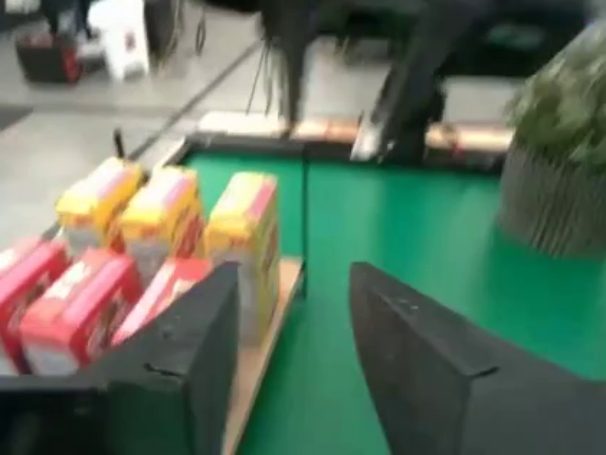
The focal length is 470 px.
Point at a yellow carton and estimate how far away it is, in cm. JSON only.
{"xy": [241, 232], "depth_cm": 33.7}
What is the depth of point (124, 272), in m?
0.307
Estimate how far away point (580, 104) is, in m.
0.447
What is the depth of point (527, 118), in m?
0.498
